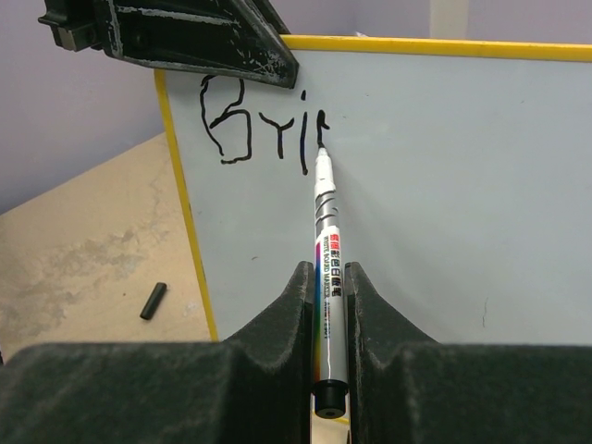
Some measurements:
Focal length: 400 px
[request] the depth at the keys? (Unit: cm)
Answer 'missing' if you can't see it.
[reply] missing
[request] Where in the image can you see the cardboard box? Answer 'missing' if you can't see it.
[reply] missing
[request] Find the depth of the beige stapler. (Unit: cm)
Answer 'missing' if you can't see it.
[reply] missing
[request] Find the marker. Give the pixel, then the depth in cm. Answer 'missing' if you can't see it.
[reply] (328,217), 15.8 centimeters
